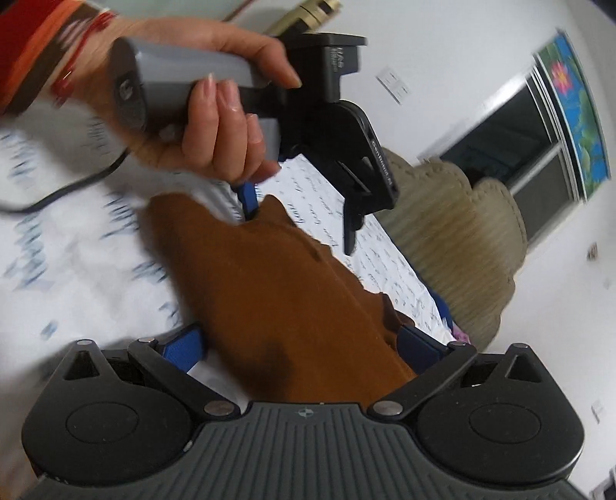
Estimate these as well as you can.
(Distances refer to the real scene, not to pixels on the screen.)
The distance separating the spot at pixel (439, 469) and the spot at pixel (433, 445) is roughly 6 mm.
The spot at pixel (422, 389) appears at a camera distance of 63 mm.
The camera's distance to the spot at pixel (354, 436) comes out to 48 mm.
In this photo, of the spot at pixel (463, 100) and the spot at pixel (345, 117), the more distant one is the spot at pixel (463, 100).
